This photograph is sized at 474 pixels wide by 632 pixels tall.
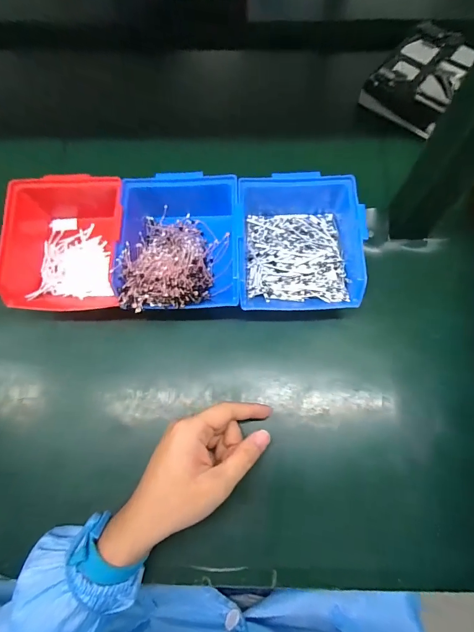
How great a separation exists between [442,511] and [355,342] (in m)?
0.178

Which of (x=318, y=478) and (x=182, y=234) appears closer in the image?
(x=318, y=478)

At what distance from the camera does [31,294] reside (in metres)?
0.374

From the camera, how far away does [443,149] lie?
28.2 centimetres

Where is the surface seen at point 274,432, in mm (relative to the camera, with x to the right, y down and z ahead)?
(39, 120, 341)

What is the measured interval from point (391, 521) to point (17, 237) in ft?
1.550

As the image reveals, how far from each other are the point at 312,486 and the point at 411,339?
18.9 centimetres

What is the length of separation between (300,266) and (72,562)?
336 mm

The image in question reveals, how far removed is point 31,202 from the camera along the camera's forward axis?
38.0 cm

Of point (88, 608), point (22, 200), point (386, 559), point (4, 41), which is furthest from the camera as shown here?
point (4, 41)

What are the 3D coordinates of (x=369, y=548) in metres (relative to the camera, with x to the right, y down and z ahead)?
(0.127, 0.221, 0.308)

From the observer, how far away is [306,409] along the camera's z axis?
345 millimetres

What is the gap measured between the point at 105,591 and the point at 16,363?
261mm

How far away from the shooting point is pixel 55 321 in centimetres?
37.8

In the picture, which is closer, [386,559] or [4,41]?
[386,559]

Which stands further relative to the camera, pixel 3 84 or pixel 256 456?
pixel 3 84

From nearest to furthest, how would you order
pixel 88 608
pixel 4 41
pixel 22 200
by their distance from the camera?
pixel 88 608 < pixel 22 200 < pixel 4 41

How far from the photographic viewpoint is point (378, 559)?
0.994ft

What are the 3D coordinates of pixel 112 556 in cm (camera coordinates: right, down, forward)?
(-9.6, 18.5, 25.3)

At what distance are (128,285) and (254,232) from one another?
0.516ft

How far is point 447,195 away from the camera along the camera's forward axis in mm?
316

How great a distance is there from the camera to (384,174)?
1.500ft

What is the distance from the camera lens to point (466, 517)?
0.296 m
